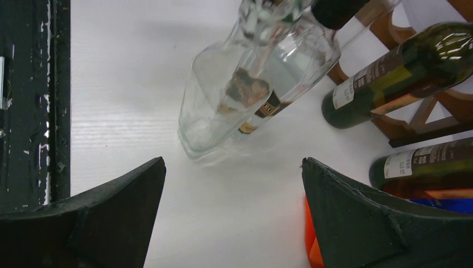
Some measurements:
(1) Nudging the dark green wine bottle at pixel (x=428, y=65) sideways with fingers on its right side in the camera's view: away from the gripper or toward the gripper?
Solution: Toward the gripper.
(2) To drag the orange cloth at pixel (x=312, y=249) toward the middle of the image, which side of it do you hold, right or left?
Solution: Left.
